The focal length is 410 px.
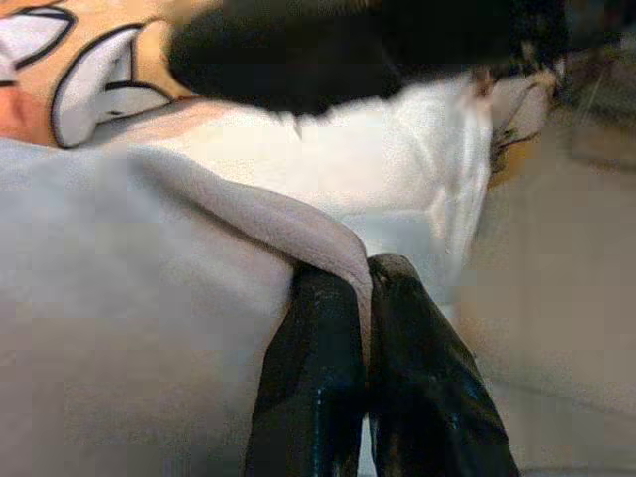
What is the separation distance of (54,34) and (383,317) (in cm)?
35.7

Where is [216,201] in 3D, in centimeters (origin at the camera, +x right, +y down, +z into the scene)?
(-2.3, -0.8, 8.6)

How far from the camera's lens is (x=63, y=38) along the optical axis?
0.988 ft

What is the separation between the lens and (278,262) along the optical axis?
8.4 centimetres

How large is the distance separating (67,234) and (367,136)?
0.317m

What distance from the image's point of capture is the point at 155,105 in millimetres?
359

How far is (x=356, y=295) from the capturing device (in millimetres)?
75

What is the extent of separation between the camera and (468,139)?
0.449m

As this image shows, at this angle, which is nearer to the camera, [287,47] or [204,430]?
[204,430]

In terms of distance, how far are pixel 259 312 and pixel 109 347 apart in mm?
29

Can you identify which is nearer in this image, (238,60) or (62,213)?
(62,213)

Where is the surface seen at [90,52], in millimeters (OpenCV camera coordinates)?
(-181, -146, 309)

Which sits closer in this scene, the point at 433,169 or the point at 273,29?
the point at 273,29

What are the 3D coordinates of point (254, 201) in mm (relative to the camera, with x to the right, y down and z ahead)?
(-15, -8, 87)

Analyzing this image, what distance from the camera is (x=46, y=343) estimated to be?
7.4 cm

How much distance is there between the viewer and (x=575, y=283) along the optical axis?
33.78 inches

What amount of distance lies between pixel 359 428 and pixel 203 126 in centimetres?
34.3

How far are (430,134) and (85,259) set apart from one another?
0.379 m

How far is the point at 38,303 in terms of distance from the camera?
0.078 meters

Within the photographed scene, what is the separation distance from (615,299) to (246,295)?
3.277 feet

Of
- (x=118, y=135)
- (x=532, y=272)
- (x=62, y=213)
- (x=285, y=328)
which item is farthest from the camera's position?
(x=532, y=272)

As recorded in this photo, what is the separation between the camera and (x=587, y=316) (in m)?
0.834

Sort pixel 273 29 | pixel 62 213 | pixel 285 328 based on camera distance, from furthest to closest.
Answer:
1. pixel 273 29
2. pixel 62 213
3. pixel 285 328
